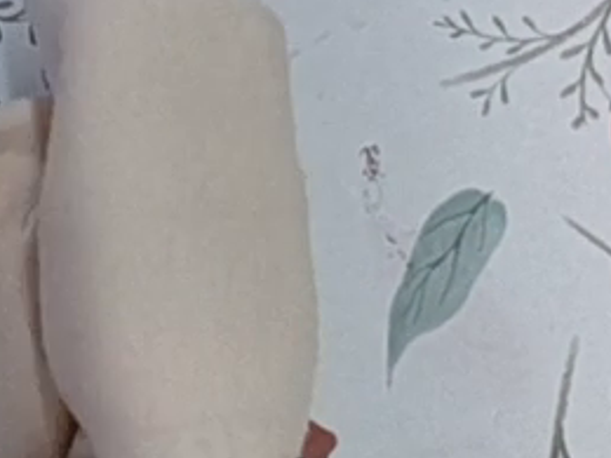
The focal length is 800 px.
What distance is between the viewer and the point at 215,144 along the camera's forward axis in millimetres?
88

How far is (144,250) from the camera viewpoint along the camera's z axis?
0.082m

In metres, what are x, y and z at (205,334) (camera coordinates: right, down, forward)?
(-0.010, 0.011, 0.083)

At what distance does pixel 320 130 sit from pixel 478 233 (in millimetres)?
30

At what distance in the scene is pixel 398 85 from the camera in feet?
0.415

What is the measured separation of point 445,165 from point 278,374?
5.1 cm

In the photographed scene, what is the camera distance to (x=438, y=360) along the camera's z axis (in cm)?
12.0

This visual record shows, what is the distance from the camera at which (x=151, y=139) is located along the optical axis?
3.32 inches

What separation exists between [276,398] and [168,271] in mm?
18

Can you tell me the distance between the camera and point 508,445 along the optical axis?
0.386ft

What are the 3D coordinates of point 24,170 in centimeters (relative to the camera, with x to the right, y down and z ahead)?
(-3.7, -0.7, 10.2)

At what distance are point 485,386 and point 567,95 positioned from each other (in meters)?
0.048

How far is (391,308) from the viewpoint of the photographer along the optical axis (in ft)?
0.399

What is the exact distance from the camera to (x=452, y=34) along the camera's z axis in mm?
127

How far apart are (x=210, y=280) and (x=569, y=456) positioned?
68mm

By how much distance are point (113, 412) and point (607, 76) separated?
0.306 feet

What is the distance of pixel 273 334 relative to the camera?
0.288 feet

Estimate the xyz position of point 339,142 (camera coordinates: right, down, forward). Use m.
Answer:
(0.005, -0.014, 0.126)
